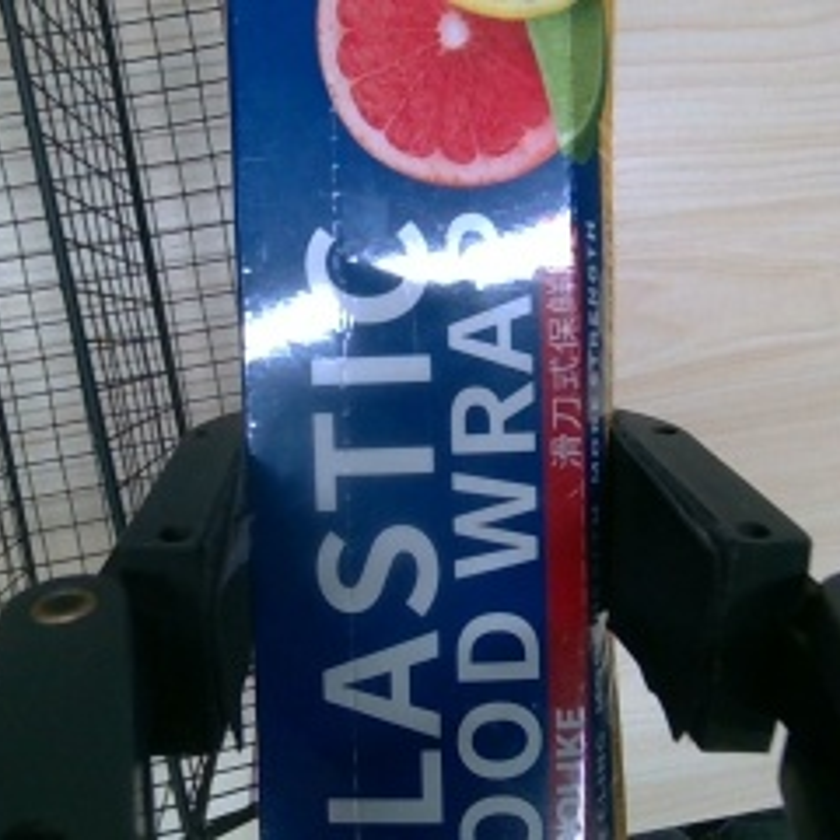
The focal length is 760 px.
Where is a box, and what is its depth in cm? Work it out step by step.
Pixel: (418, 435)
Edges: (247, 425), (597, 412)
Size in the image = sqrt((597 - 247)^2 + (425 - 412)^2) = 350 px
Real size ≈ 3.9 cm
Distance from the camera = focal length * real size / size in the image = 760 * 3.9 / 350 = 8.5 cm
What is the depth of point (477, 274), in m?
0.082
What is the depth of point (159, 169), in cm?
31.4
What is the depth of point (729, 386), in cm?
34.6
